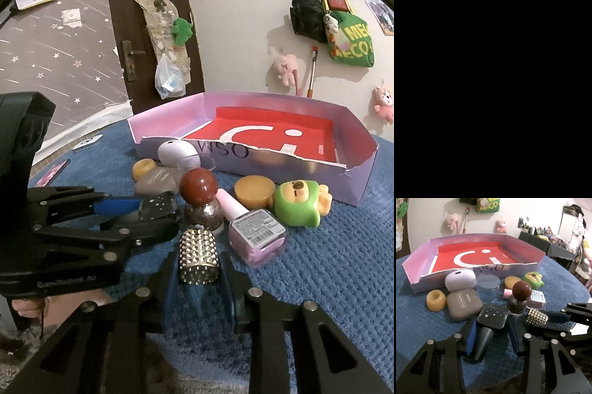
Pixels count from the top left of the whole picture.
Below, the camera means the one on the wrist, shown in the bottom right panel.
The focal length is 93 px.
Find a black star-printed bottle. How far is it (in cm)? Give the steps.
Pixel: (492, 317)
Edges: (480, 311), (506, 320)
Size in pixels = √((506 - 480)² + (320 - 311)²) = 28 px
Real size ≈ 3.4 cm
Depth = focal length · real size / size in pixels = 93 · 3.4 / 28 = 11.3 cm
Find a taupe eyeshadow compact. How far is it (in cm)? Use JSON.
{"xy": [464, 304], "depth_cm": 12.3}
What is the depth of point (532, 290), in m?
0.158
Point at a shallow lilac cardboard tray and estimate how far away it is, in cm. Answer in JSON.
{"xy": [417, 261], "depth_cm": 15.4}
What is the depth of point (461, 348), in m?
0.065
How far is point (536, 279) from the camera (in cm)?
16.8
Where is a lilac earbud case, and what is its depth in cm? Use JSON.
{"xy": [460, 280], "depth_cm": 13.2}
